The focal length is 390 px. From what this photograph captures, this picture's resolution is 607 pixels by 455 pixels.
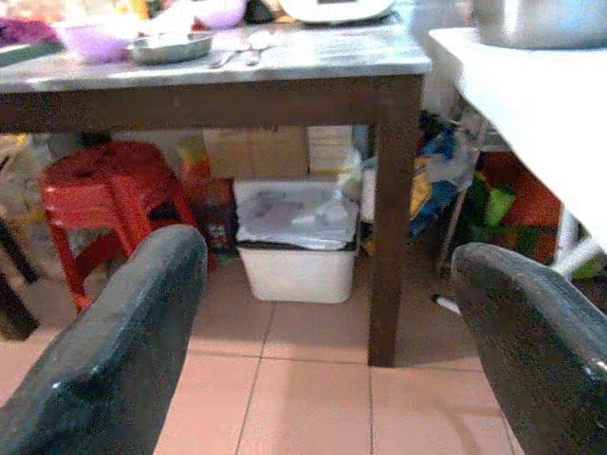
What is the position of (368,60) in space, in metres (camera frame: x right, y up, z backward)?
(0.087, 0.228, -0.533)

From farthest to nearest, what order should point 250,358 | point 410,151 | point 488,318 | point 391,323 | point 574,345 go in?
point 250,358 → point 391,323 → point 410,151 → point 488,318 → point 574,345

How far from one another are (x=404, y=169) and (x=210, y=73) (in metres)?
0.330

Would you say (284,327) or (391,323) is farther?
(284,327)

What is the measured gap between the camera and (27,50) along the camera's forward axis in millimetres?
803

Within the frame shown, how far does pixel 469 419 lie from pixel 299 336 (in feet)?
1.472

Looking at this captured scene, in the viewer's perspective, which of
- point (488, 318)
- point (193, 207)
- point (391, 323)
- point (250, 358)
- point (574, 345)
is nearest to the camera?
point (574, 345)

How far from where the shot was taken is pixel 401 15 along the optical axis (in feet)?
3.573

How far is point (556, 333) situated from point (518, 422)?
0.94 inches

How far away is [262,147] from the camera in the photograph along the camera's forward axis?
1.129 metres

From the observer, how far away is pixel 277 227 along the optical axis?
1022mm

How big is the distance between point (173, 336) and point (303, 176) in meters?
1.109

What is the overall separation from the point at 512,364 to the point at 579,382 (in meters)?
0.018

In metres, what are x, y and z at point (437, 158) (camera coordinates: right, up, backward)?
(0.311, 0.155, -0.906)

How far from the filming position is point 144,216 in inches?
36.59

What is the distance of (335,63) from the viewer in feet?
1.747

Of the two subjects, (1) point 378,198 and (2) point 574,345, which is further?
(1) point 378,198

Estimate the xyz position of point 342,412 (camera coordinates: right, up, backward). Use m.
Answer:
(0.085, -0.426, -0.868)

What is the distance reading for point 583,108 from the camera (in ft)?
1.020

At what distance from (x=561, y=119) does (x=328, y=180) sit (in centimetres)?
86.6

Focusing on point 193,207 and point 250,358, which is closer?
point 250,358

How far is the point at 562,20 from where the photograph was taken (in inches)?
19.75

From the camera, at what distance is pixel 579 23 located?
0.498 meters
